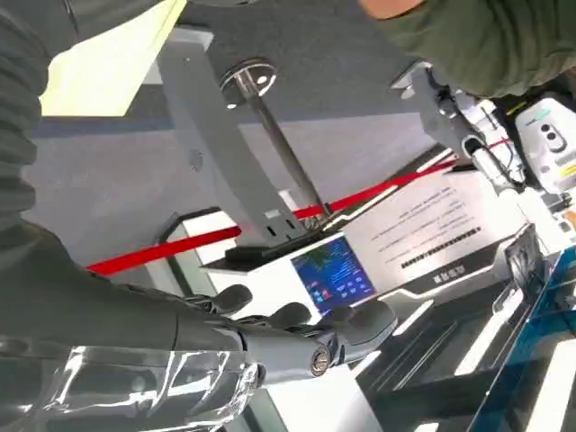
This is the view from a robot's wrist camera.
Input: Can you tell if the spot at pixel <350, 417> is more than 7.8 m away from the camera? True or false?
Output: False.
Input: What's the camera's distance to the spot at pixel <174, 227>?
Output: Approx. 3.63 m.
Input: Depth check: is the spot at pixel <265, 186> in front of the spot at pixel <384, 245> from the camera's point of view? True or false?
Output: True.
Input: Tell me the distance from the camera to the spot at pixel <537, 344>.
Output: Approx. 3.55 m.
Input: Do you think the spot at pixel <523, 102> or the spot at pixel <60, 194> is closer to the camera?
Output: The spot at pixel <523, 102>.
